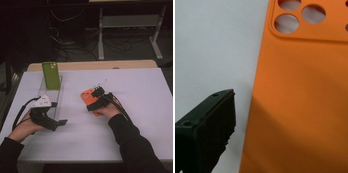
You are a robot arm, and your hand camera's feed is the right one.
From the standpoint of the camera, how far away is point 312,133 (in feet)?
0.27

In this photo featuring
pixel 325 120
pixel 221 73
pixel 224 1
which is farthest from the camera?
pixel 224 1

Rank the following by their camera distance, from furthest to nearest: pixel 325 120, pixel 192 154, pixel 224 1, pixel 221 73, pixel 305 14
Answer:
pixel 224 1 > pixel 221 73 > pixel 305 14 > pixel 325 120 > pixel 192 154

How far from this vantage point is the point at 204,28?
0.15 m

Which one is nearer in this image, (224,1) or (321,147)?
(321,147)

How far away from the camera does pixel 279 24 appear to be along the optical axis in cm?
10.7

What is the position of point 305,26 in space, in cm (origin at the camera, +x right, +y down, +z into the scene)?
(2.6, -3.7, 9.8)

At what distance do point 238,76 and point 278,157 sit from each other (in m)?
0.07

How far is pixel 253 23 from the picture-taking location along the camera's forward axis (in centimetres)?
13.9

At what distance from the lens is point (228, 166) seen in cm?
11.1

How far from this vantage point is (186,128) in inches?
2.36

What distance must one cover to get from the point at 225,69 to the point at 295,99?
0.215ft

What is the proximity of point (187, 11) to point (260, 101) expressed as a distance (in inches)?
4.57

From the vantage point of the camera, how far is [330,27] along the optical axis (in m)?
0.09

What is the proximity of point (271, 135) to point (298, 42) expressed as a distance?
0.06 m

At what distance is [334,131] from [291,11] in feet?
0.25

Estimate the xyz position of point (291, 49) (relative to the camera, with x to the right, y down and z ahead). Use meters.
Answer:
(0.018, -0.021, 0.097)

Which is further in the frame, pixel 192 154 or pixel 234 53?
pixel 234 53

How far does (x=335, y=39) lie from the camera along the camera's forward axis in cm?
9.1

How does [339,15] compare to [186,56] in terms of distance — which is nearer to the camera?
[339,15]

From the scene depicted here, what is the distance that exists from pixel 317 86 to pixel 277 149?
3.9cm

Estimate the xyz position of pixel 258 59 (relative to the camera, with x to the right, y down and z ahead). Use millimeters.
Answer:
(-1, -16, 99)

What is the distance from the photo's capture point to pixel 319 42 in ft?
0.31
